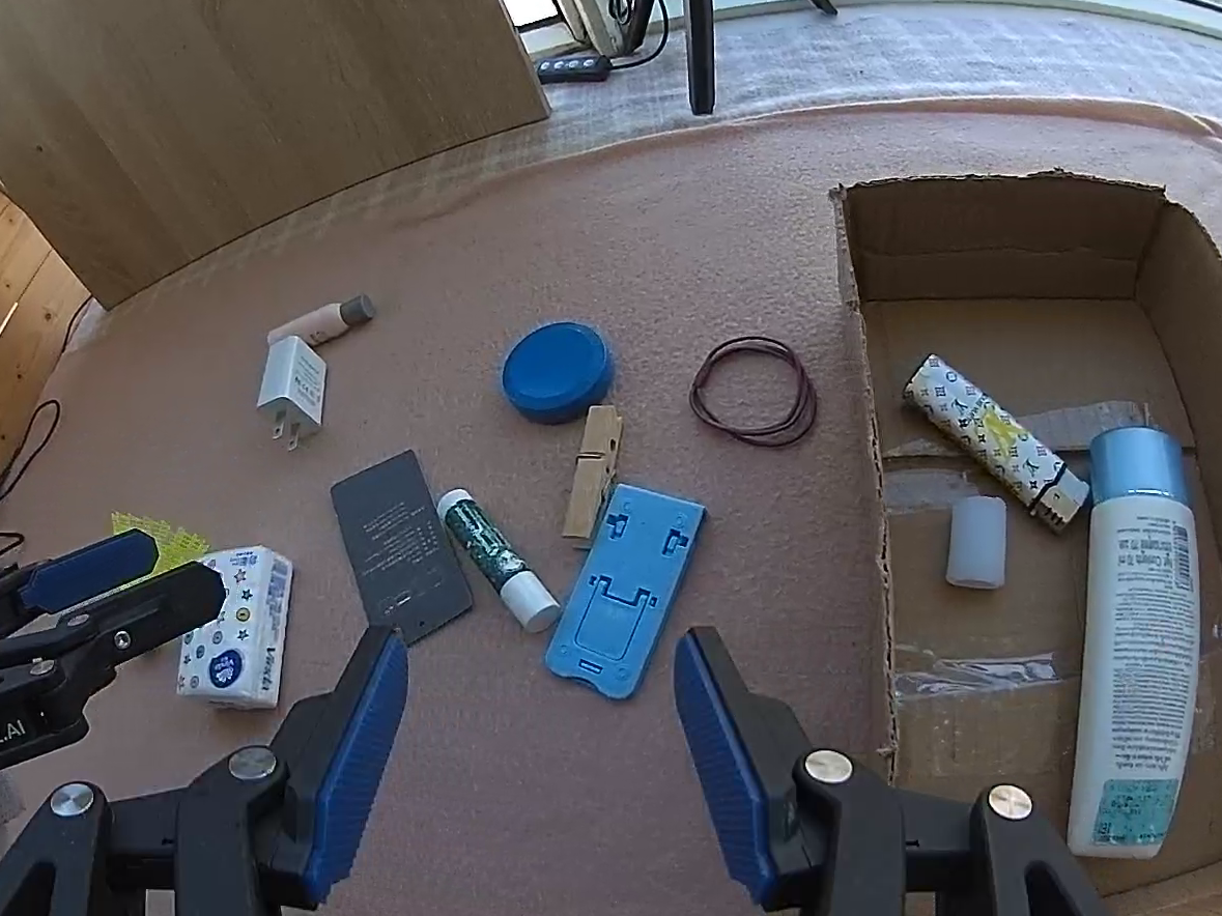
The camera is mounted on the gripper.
Is the small pink bottle seen at (325, 318) farther from the left or right edge of the photo?
right
Printed on a clear overhead transparency and flipped over, which side of the wooden clothespin would the small white cylinder seen at (978, 543) show up on, right or left?
left
Along the image's horizontal, which way should someone push the small pink bottle seen at (325, 318) to move it toward the patterned tube, left or right?
right
A guess about which side of the small white cylinder seen at (978, 543) the tissue pack is on turned out correct. Which side was guessed, right or left?
left
From the camera's viewpoint, should the wooden clothespin be moved left or right to close the sideways gap to the tissue pack?
left
To make the patterned tube's bounding box enclose the white charger plug as well, do you extend it on the right or left side?
left
